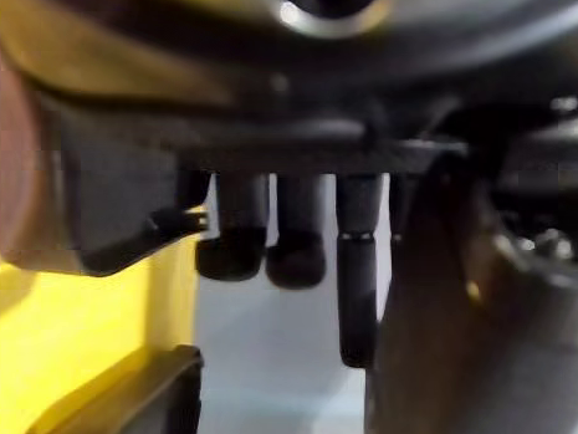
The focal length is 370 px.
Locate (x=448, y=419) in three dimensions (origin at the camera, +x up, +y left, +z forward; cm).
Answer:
(-3.4, -2.7, 5.8)

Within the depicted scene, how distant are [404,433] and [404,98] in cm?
6.3

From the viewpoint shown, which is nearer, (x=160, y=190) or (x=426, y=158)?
(x=426, y=158)

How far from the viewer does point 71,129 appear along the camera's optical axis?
3.06 inches

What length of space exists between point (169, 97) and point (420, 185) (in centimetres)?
4.0

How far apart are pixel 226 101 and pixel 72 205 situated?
5.7cm

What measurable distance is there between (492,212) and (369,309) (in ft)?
0.281

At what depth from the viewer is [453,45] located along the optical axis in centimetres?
4.2

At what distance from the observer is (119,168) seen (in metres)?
0.096

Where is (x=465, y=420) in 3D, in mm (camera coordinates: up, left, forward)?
(-34, -29, 56)

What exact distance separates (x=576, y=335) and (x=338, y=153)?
4.0cm

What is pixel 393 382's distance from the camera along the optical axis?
0.238ft

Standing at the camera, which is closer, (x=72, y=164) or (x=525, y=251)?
(x=525, y=251)

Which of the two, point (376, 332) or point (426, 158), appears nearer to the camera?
point (426, 158)

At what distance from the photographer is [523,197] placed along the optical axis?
5.1 cm

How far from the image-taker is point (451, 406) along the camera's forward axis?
56 millimetres

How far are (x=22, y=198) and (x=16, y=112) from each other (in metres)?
0.018

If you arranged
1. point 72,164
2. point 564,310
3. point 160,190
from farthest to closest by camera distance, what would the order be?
point 160,190 > point 72,164 > point 564,310

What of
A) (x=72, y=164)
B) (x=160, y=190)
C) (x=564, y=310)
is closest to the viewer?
(x=564, y=310)

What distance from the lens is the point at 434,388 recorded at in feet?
0.191

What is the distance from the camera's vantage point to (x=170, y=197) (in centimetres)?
12.0

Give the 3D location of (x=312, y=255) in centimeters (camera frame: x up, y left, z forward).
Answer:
(-1.4, -0.9, 13.3)

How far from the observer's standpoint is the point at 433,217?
0.189 ft
